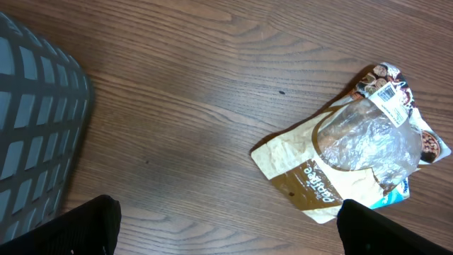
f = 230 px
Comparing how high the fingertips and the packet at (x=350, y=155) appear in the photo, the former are lower.
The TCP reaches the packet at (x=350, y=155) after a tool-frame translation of 15.0 centimetres to the right, 8.1 centimetres down and 16.7 centimetres forward.
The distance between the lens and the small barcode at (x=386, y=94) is 28.7 centimetres.
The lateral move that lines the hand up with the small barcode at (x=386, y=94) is 20.0 centimetres to the right.
